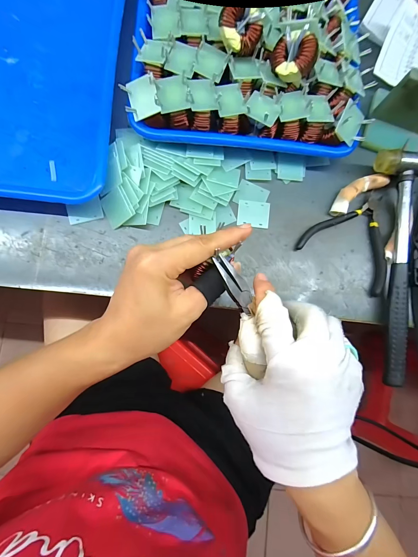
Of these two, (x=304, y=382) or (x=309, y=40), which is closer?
(x=304, y=382)

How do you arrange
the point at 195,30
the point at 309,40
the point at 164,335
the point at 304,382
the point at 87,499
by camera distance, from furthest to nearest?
the point at 195,30, the point at 309,40, the point at 87,499, the point at 164,335, the point at 304,382

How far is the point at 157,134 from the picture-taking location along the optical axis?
27.0 centimetres

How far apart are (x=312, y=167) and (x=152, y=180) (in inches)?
7.29

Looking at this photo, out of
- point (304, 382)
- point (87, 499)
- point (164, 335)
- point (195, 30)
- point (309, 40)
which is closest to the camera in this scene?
point (304, 382)

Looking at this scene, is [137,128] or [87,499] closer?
[87,499]

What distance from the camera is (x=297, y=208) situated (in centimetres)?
30.2

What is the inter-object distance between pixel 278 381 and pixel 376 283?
197mm

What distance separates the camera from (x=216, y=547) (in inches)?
9.14

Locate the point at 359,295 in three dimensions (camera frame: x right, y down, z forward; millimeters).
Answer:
(167, 19, 295)

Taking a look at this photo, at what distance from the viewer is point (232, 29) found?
0.251 meters

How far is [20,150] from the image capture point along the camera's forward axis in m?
0.284

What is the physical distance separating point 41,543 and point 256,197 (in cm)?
33.1

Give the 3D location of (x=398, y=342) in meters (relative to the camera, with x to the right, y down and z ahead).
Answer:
(0.194, 0.065, 0.272)

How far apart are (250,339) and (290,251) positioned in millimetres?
134

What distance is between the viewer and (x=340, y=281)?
29.5 cm

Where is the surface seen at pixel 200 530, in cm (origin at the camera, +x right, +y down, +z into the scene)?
(-0.7, 22.5, 23.7)

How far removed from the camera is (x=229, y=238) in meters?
0.199

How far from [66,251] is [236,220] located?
0.598 feet

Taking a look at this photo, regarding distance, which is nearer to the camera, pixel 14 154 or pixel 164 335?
pixel 164 335

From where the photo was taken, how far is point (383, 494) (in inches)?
41.50

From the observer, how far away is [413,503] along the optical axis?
98.5 centimetres

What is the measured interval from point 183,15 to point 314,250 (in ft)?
0.907
